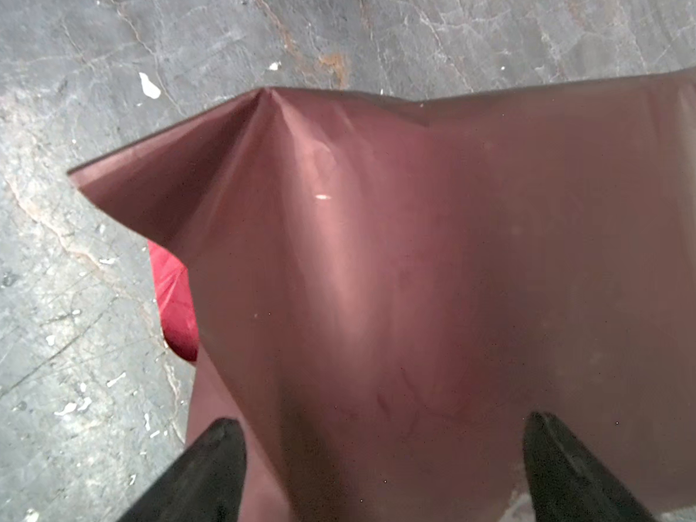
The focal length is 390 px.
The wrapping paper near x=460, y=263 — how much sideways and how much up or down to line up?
Right by 0.021 metres, up by 0.026 metres

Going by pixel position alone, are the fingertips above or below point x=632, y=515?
Above

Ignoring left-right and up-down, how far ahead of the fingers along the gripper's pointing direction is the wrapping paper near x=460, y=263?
0.030 metres

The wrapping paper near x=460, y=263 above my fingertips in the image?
Yes

